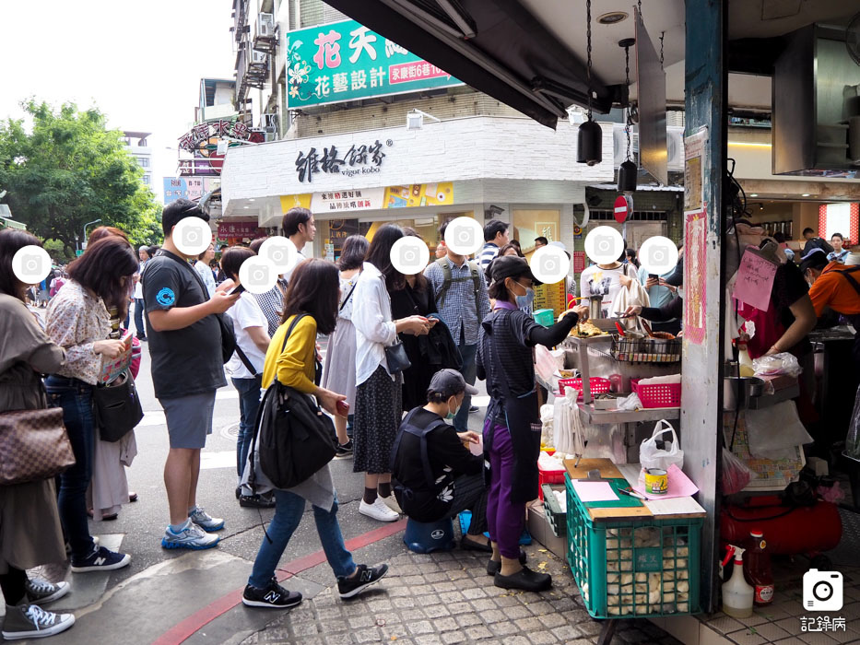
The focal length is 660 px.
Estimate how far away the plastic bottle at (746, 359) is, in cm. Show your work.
Edges: (743, 341), (747, 376)
True size ~ 21.6 cm
Size in pixels = sqrt((747 - 743)**2 + (376 - 341)**2) = 35 px
Depth = focal length * true size / size in pixels = 660 * 21.6 / 35 = 407.3 cm
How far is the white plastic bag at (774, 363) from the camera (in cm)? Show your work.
Edges: (752, 367), (801, 368)
True size ~ 28.0 cm
Size in pixels = sqrt((801 - 752)**2 + (368 - 367)**2) = 49 px
Depth = focal length * true size / size in pixels = 660 * 28.0 / 49 = 377.1 cm
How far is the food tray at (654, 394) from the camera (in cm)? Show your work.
Edges: (633, 391), (681, 392)
True size ~ 25.0 cm
Size in pixels = sqrt((681 - 633)**2 + (392 - 391)**2) = 48 px
Depth = focal length * true size / size in pixels = 660 * 25.0 / 48 = 343.8 cm
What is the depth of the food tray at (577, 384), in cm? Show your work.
Edges: (558, 389), (610, 387)
True size ~ 29.9 cm
Size in pixels = sqrt((610 - 558)**2 + (389 - 387)**2) = 52 px
Depth = focal length * true size / size in pixels = 660 * 29.9 / 52 = 379.5 cm
